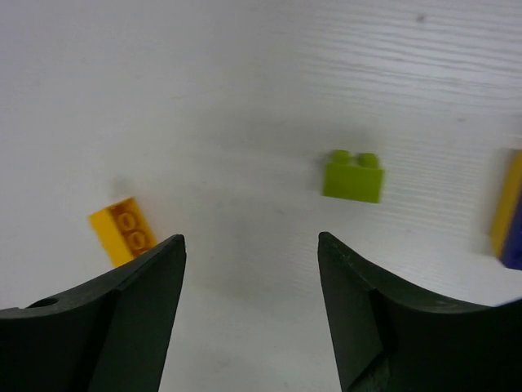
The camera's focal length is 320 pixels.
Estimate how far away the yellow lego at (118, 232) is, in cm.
22.9
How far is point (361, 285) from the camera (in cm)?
8.6
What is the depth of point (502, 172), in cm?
18.1
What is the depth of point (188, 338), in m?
0.274
